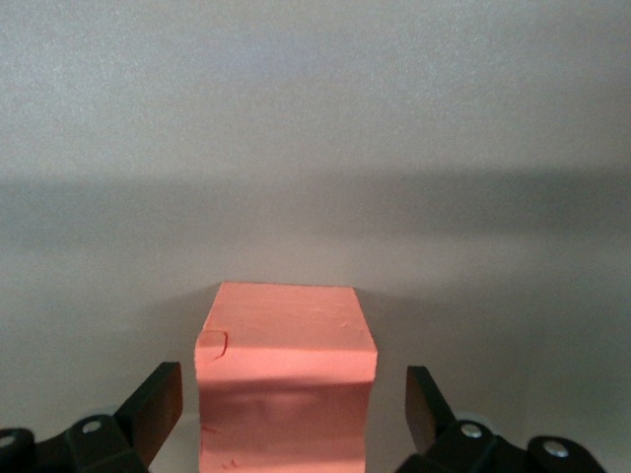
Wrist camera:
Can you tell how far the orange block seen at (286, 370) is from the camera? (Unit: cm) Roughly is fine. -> 13 centimeters
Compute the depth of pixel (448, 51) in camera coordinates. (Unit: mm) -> 157 millimeters
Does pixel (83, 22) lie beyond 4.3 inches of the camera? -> yes
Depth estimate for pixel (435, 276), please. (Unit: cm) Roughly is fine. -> 18 centimeters
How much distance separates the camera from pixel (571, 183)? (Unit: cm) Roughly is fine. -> 18 centimeters
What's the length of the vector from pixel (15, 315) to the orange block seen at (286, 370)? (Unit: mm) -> 141 millimeters
